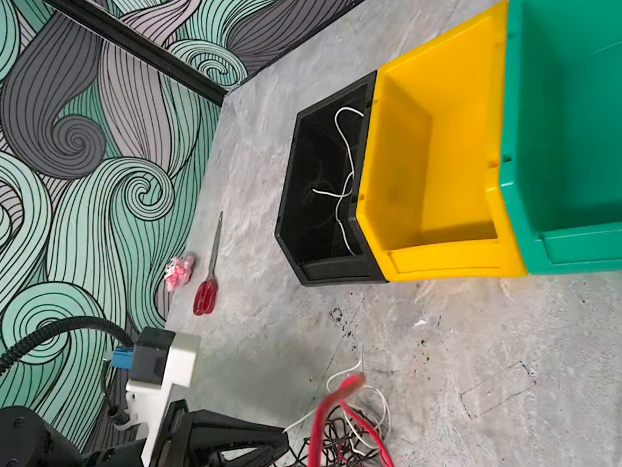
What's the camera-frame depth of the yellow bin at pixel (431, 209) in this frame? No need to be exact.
about 383 mm
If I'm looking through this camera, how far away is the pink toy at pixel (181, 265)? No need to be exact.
about 738 mm
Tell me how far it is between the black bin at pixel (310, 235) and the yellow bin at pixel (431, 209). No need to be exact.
about 138 mm
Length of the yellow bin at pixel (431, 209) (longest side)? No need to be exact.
about 182 mm
